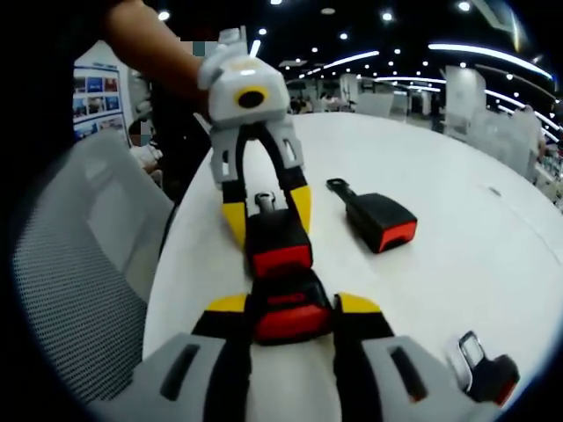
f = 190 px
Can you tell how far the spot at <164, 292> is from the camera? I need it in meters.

0.138 m

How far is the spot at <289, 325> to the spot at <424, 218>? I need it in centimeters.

19.9 cm

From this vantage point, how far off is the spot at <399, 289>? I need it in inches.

4.7 in

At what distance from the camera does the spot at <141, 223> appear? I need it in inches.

7.6 in

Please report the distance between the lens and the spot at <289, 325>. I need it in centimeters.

9.5 cm

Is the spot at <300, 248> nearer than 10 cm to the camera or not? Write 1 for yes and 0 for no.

0

